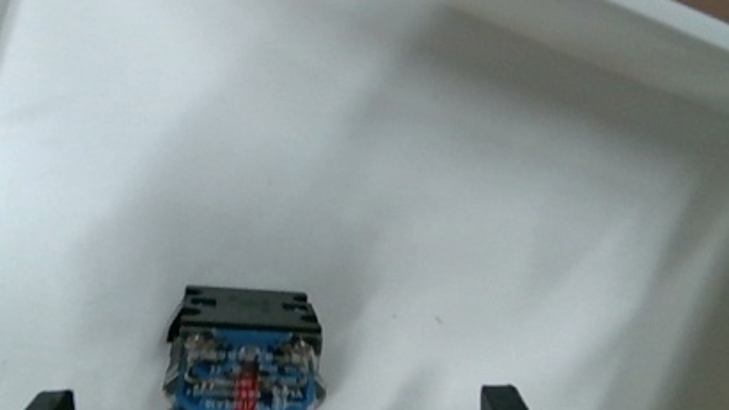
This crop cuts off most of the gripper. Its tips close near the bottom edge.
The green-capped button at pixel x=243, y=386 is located 0.4 in from the end effector's fingertips.
